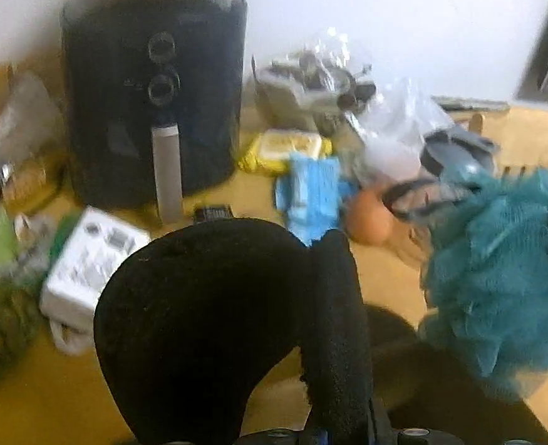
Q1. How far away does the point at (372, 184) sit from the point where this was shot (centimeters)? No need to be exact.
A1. Depth: 68 cm.

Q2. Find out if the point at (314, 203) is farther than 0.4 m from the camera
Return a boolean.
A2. True

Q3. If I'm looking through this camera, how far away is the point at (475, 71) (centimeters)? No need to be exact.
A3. Around 113 cm.

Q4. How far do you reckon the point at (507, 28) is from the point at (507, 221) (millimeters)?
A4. About 1112 mm, straight-line.

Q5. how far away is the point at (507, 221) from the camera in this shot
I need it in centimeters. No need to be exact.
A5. Maybe 21 cm.

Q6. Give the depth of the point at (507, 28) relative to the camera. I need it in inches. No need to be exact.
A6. 42 in.

